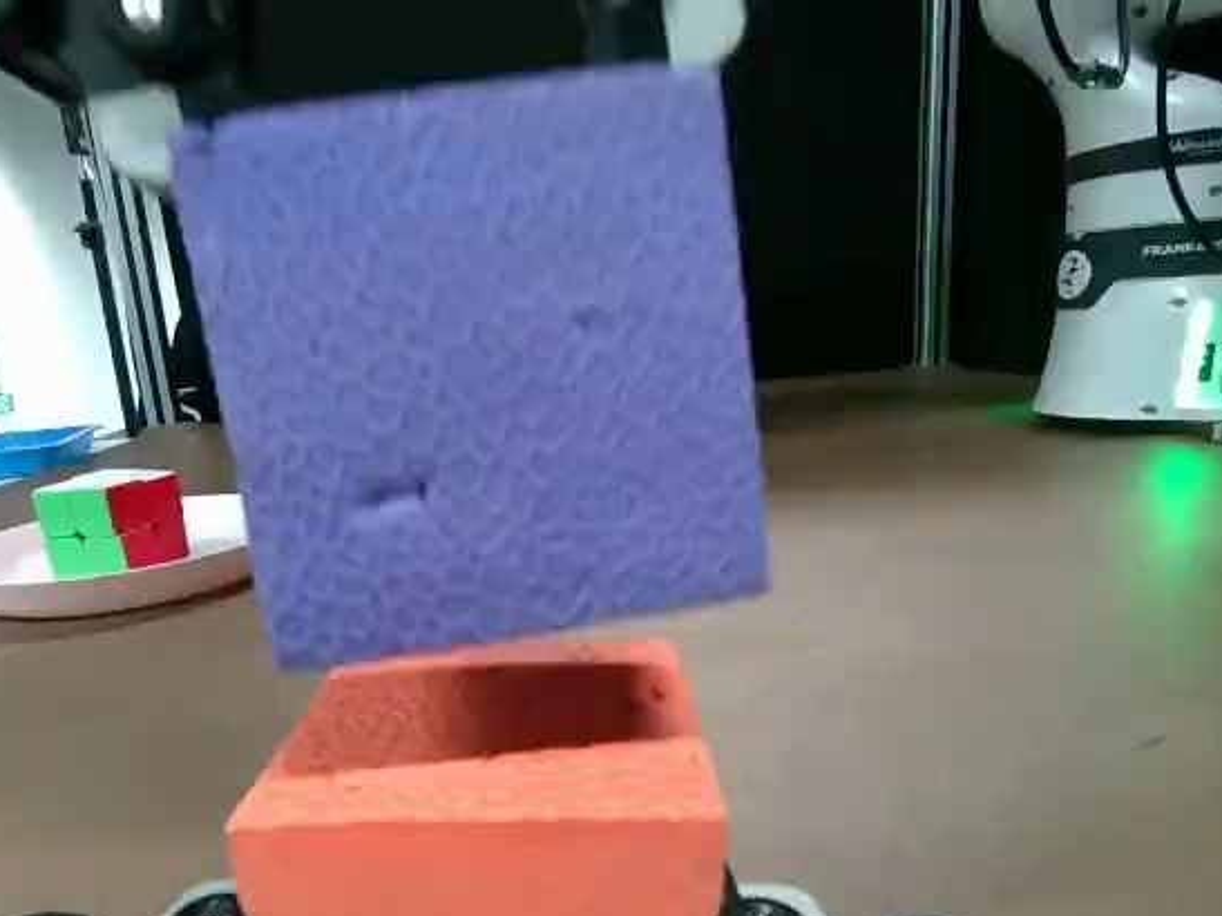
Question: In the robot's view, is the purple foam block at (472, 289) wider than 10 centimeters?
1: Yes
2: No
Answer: 2

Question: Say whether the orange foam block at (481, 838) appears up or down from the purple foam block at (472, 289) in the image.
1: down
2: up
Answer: 1

